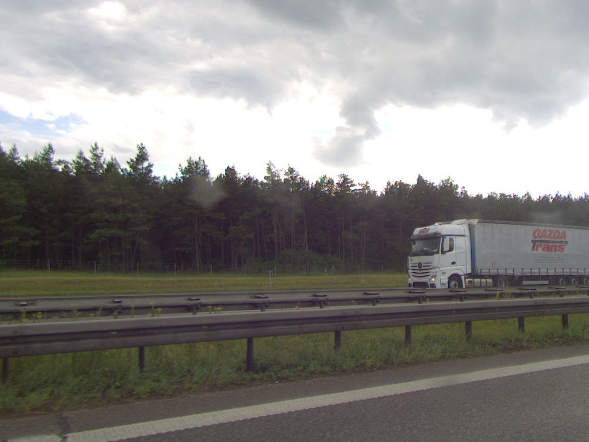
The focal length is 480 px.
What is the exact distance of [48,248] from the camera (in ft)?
176

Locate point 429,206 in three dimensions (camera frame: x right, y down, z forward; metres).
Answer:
(18.51, -1.85, 64.54)

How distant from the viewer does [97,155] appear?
49.8 m

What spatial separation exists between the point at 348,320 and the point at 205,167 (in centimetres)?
5141

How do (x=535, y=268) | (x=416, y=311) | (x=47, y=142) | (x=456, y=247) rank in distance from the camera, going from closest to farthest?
(x=416, y=311)
(x=456, y=247)
(x=535, y=268)
(x=47, y=142)

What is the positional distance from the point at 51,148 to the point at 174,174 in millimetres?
13398

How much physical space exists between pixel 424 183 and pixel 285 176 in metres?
22.3

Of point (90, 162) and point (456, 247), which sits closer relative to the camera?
point (456, 247)

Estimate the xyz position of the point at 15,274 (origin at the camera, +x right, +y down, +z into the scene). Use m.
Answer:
(-19.33, 3.63, 33.99)

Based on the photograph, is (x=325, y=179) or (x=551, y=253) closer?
(x=551, y=253)

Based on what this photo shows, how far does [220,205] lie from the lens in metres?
58.9

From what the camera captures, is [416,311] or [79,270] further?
[79,270]

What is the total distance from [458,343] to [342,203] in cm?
5088

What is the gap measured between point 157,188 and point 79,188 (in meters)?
8.35

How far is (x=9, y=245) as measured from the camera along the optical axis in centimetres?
5650

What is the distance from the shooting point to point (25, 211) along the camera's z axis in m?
54.0

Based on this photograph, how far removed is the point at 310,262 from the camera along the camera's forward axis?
5723 centimetres

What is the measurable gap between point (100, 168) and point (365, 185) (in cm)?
3112

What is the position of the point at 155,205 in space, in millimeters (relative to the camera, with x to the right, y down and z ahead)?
(-14648, -1532, 51454)

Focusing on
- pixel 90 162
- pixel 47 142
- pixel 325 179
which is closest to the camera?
pixel 90 162

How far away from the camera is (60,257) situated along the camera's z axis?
54465 mm

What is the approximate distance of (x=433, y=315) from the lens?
7180 millimetres

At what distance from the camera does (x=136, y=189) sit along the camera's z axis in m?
54.9
